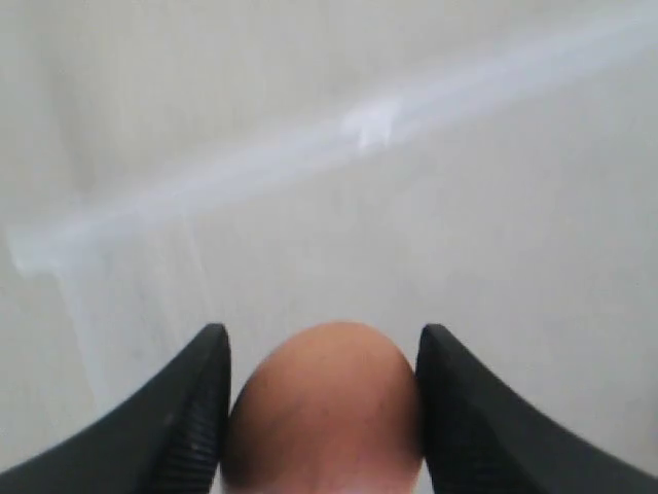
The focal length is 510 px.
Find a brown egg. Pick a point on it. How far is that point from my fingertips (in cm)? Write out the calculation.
Where the fingertips would meet: at (325, 360), depth ≈ 12.0 cm
Brown egg: at (325, 421), depth ≈ 10.2 cm
Ahead = object depth - fingertip depth = 10.2 - 12.0 = -1.8 cm
Right of the fingertips ≈ 0.0 cm
Down from the fingertips ≈ 0.7 cm
Total distance = sqrt(ahead^2 + right^2 + down^2) = sqrt((-1.8)^2 + 0.0^2 + 0.7^2) = 1.9 cm
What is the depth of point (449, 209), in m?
0.286
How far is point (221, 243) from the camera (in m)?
0.301
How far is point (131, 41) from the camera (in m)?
0.309
